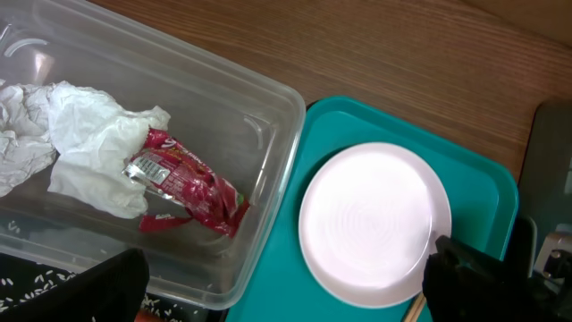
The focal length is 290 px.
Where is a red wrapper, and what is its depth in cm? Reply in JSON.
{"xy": [164, 165], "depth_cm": 25.0}
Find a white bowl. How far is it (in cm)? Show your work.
Pixel: (376, 209)
Endpoints: (334, 295), (410, 151)
Apparent span = sqrt((410 - 334)**2 + (295 - 151)**2) = 163 px
Physical span ~ 19.0 cm
Depth = focal length * physical span / apparent span = 290 * 19.0 / 163 = 33.8 cm
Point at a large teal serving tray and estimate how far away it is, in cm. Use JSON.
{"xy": [284, 296], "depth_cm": 32.9}
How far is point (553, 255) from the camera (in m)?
0.242
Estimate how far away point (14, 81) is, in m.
0.291
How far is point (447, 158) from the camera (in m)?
0.370
